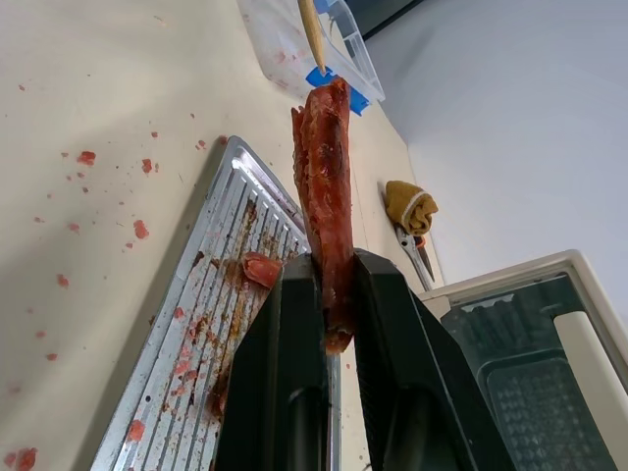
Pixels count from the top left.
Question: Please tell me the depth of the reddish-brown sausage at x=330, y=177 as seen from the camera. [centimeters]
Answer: around 9.1 cm

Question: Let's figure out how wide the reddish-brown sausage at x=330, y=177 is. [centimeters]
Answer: around 1.1 cm

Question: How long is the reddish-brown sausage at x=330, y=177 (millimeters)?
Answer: around 70 mm

